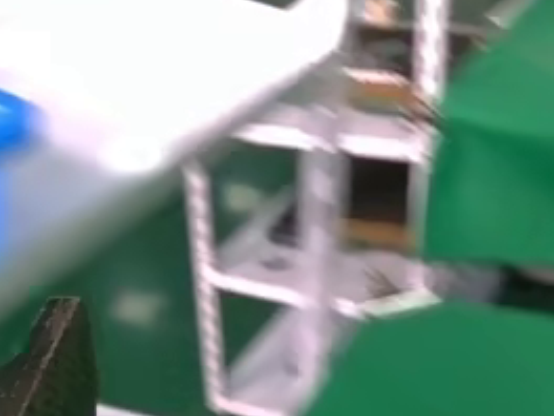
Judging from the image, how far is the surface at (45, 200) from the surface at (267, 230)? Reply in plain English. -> Going straight from the surface at (45, 200) to the surface at (267, 230) covers 5.9ft.
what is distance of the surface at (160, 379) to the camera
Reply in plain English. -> The z-distance from the camera to the surface at (160, 379) is 7.5ft.
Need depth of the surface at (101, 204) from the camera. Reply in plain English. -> Along the camera's viewing axis, the surface at (101, 204) is 1.4ft out.
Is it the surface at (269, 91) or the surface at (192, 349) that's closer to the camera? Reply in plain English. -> For the surface at (269, 91) versus the surface at (192, 349), closer to the camera is the surface at (269, 91).
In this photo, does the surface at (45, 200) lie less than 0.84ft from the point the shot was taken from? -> No
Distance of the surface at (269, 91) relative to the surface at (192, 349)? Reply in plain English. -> A straight line from the surface at (192, 349) to the surface at (269, 91) would be 6.3ft long.
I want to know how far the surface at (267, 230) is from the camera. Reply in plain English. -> From where the picture was taken, the surface at (267, 230) is about 7.3ft away.
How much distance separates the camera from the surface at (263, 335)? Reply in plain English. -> The z-distance from the camera to the surface at (263, 335) is 7.7ft.
